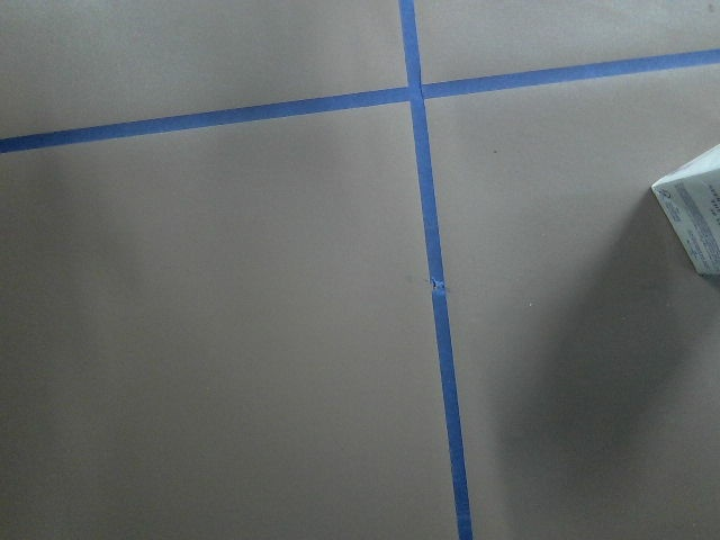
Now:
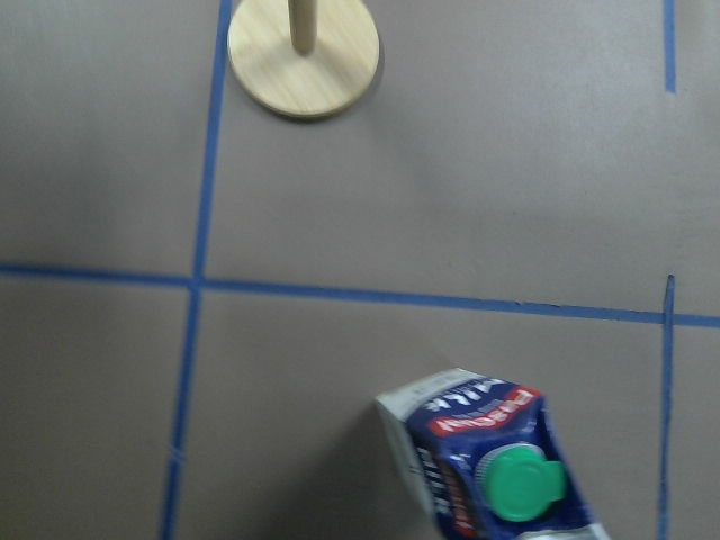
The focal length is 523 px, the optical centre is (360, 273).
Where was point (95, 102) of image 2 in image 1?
out of view
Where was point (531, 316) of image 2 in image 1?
out of view
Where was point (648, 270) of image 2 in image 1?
out of view
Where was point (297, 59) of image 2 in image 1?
out of view
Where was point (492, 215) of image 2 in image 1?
out of view
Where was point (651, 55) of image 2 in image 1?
out of view
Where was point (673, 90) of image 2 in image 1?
out of view
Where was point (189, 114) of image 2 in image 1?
out of view
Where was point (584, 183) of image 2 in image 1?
out of view
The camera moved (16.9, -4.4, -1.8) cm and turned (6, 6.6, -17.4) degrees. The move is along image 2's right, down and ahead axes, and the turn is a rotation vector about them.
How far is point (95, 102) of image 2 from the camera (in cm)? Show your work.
Match in image 1: out of view, so can't triangulate
Depth by eye ≈ 39.1 cm
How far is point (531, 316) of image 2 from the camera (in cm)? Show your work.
Match in image 1: out of view, so can't triangulate
Depth by eye ≈ 41.2 cm
